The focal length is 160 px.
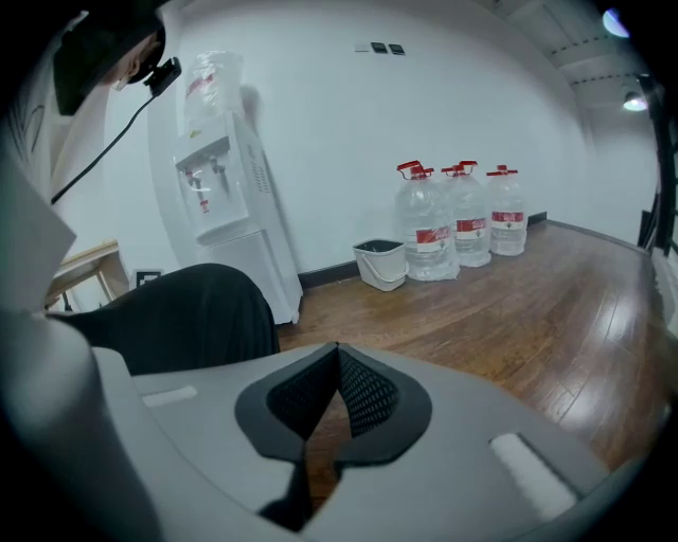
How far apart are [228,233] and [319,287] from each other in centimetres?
54.4

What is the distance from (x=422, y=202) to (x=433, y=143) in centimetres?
48.5

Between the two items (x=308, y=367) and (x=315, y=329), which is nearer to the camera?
(x=308, y=367)

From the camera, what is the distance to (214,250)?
48.8 centimetres

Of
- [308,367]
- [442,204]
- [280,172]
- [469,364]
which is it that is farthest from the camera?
[280,172]

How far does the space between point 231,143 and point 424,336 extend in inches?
33.89

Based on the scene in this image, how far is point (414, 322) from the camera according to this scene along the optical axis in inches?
19.59

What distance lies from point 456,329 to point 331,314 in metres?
0.46

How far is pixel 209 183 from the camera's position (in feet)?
1.41

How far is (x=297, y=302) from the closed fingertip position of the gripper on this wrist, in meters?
0.65

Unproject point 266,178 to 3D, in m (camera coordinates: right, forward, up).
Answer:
(-0.347, 0.657, 0.422)

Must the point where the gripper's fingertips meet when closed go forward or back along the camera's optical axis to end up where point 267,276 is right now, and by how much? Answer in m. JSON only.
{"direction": "forward", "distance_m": 0.437}

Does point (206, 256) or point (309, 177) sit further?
point (309, 177)

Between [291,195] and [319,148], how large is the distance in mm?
270

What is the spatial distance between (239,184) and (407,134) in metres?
0.85

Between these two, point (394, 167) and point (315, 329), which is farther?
point (394, 167)

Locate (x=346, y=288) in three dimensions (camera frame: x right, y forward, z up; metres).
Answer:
(0.034, 0.811, -0.105)

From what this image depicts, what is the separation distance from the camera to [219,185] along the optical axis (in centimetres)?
44.0

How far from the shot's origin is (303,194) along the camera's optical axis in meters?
0.75

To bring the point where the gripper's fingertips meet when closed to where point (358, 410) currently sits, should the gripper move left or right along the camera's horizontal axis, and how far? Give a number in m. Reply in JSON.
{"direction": "right", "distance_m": 0.018}

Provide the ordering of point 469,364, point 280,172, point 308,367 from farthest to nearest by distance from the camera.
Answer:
point 280,172, point 469,364, point 308,367

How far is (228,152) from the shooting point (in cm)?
39.5

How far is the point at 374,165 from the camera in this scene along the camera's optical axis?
72.9cm

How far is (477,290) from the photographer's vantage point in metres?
0.53

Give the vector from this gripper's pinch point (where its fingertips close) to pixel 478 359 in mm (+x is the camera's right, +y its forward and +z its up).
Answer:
(364, 198, -184)

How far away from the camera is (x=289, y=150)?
66.3cm

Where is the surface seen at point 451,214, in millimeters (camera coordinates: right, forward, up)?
(498, 613, 240)
